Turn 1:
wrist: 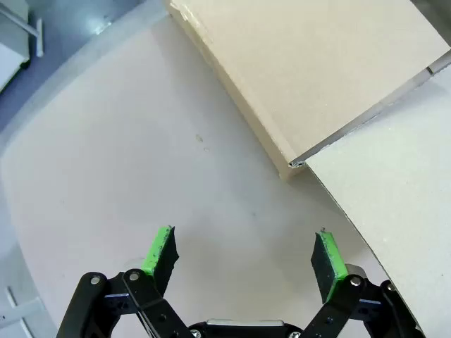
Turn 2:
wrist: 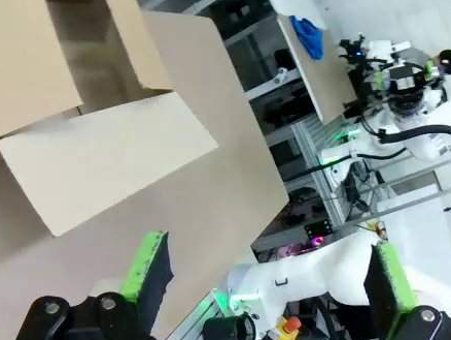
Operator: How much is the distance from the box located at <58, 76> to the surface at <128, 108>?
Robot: 13 cm
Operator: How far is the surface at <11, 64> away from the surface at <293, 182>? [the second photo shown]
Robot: 169 cm
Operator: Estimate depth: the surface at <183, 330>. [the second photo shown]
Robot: 79 cm
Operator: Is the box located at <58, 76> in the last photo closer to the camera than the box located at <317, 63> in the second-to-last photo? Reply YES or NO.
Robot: NO
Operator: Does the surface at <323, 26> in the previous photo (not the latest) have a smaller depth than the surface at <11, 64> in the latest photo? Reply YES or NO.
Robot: YES
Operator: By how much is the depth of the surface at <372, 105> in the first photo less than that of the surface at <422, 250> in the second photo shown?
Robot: 157 cm
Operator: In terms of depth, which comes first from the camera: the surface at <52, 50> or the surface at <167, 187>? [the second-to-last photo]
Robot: The surface at <167, 187>
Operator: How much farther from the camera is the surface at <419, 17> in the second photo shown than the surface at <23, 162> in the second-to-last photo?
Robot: 271 cm
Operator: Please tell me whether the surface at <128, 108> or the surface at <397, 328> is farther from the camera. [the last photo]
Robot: The surface at <128, 108>
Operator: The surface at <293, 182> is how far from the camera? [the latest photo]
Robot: 193 cm
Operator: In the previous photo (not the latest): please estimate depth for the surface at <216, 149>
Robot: 25 cm
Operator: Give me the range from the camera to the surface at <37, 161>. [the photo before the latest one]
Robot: 29 cm
